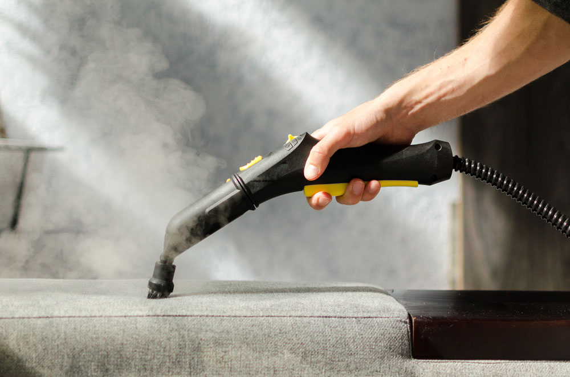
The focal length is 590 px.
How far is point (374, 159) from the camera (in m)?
0.70
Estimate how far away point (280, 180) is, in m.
0.69
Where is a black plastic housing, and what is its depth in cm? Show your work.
Position in the image: (292, 180)
Opposite edges: (171, 219), (447, 144)
Apparent size = √((447 - 171)² + (219 - 144)²) = 286 px
Physical size ≈ 33.4 cm
Depth = focal length × physical size / apparent size = 590 × 33.4 / 286 = 68.9 cm
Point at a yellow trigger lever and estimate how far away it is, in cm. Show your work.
Position in the image: (342, 187)
Opposite edges: (302, 191), (416, 181)
Apparent size = √((416 - 302)² + (191 - 181)²) = 114 px
Physical size ≈ 13.9 cm
Depth = focal length × physical size / apparent size = 590 × 13.9 / 114 = 71.9 cm
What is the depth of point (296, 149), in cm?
68.3
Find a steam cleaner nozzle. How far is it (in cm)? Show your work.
Position in the image: (161, 281)
Opposite edges: (155, 298), (167, 262)
Apparent size = √((167 - 155)² + (298 - 262)²) = 38 px
Physical size ≈ 4.1 cm
Depth = focal length × physical size / apparent size = 590 × 4.1 / 38 = 63.7 cm
